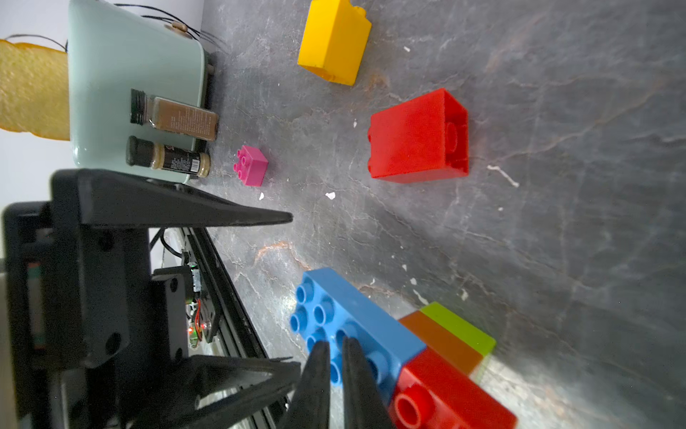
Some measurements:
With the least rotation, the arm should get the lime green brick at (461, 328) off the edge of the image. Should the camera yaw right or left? left
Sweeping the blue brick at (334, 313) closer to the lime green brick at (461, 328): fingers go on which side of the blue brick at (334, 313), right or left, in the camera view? left
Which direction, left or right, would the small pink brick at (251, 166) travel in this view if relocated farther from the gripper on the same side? left
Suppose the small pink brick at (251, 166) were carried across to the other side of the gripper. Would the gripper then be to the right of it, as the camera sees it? no
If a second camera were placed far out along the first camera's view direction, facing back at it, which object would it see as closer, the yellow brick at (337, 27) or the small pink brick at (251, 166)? the small pink brick
